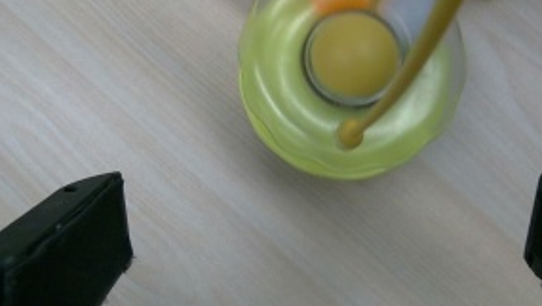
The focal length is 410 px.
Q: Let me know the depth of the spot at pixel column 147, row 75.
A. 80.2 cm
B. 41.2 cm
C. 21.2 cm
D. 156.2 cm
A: C.
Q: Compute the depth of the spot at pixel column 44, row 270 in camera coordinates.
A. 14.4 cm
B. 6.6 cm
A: B.
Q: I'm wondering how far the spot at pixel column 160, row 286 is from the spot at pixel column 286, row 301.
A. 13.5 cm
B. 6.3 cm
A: B.
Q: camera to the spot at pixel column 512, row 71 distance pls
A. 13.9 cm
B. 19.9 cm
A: B.
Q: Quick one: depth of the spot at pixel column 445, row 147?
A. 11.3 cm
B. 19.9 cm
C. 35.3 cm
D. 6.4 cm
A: B.
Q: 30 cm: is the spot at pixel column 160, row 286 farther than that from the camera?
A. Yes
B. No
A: B.
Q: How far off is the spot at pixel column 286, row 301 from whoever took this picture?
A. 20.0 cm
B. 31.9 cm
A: A.
